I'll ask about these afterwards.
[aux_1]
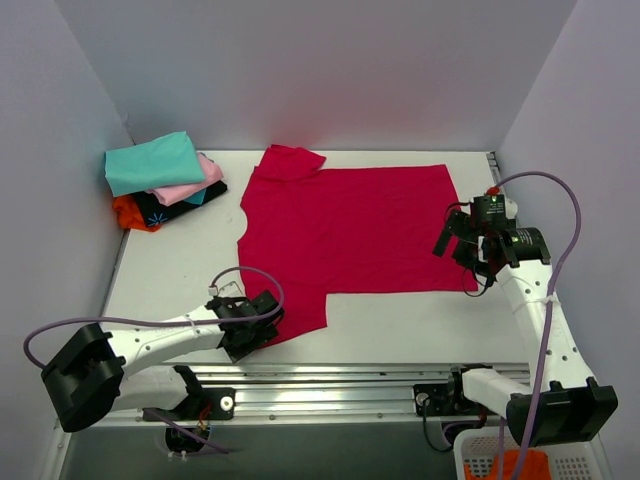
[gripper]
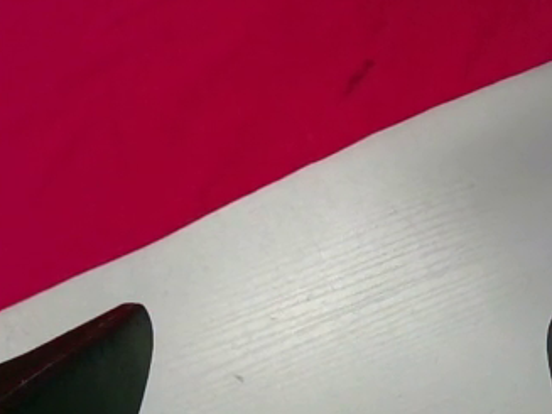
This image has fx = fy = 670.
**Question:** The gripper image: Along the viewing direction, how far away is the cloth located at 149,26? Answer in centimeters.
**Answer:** approx. 33.4 cm

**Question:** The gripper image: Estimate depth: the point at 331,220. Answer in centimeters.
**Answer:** approx. 33.7 cm

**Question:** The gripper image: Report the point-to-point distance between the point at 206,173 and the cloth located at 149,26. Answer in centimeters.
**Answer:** approx. 7.6 cm

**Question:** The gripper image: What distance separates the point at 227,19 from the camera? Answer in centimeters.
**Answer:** approx. 32.5 cm

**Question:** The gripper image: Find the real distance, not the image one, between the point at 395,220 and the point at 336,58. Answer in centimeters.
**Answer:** approx. 8.4 cm

